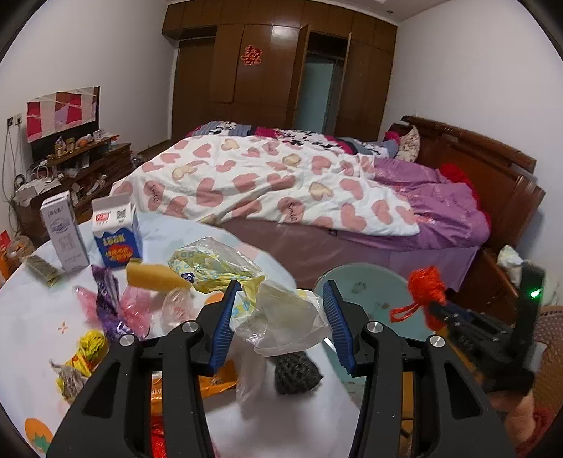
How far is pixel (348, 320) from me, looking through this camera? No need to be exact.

3 inches from the camera.

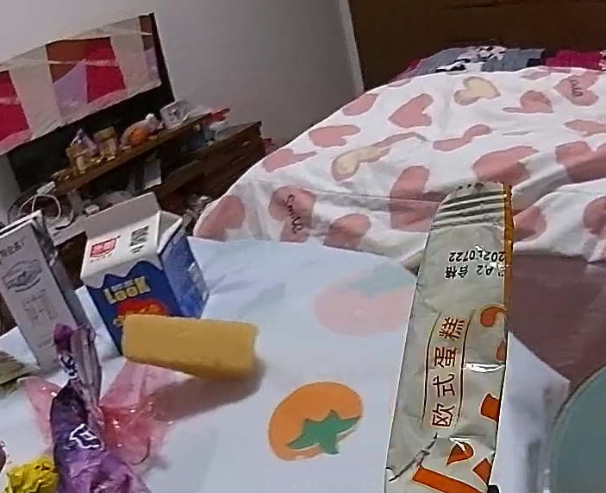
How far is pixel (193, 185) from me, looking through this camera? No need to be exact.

97 inches from the camera.

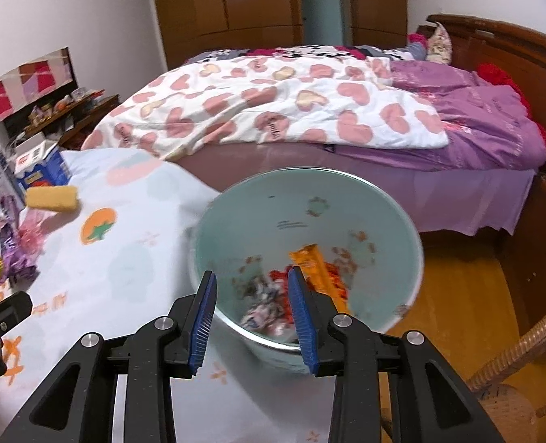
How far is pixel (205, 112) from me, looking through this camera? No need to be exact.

29 inches from the camera.

